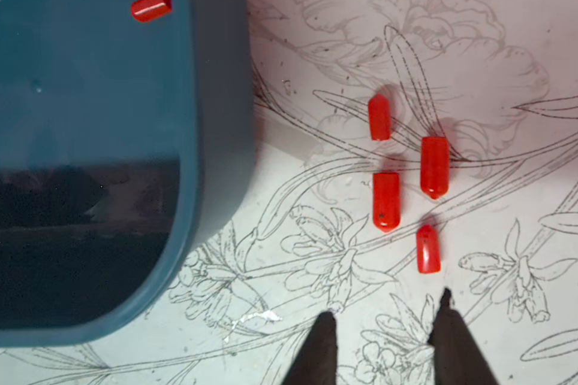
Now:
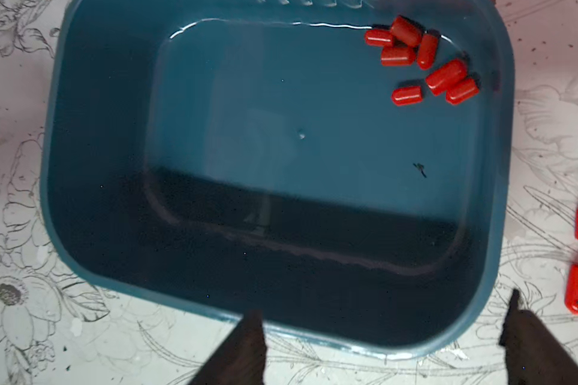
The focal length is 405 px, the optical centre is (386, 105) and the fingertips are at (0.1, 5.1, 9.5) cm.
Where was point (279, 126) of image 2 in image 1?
[10, 84]
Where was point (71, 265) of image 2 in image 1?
out of view
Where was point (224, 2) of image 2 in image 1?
out of view
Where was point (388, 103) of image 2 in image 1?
[131, 21]
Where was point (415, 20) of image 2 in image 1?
out of view
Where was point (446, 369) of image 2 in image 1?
[257, 338]
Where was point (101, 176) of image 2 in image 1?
out of view
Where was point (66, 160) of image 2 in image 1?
out of view
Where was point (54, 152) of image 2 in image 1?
out of view
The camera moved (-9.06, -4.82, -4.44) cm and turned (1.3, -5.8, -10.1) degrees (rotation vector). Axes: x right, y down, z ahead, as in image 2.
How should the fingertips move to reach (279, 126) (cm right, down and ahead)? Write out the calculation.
In image 1: (10, 84)
Lens distortion: small
Without the rotation = (10, 84) rotated by (-1.3, 5.8, 10.1) degrees = (88, 38)
Shift in x = 88 - 279 = -191 px
Pixels from centre = 88 - 386 = -298 px
Depth = (focal length * move right - pixels from centre * move ahead) / shift = (405 * (-9.06) - (-298) * (-4.44)) / (-191) = (-3669.3 - 1323.12) / (-191) = -4992.42 / (-191) = 26.1 cm
Right of the camera ≈ -7.0 cm
Down from the camera ≈ 1.2 cm
From the fingertips = (right, down, depth) - fingertips = (-7.0, 1.2, 26.1) - (0.1, 5.1, 9.5) = (-7.1, -3.9, 16.6) cm
Between the fingers? no
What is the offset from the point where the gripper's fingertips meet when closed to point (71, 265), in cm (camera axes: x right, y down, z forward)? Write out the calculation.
In image 1: out of view, so can't triangulate
Depth ≈ 21.4 cm
Right of the camera ≈ -16.7 cm
Down from the camera ≈ 7.9 cm
From the fingertips = (right, down, depth) - fingertips = (-16.7, 7.9, 21.4) - (0.1, 5.1, 9.5) = (-16.8, 2.8, 11.9) cm
Between the fingers? no
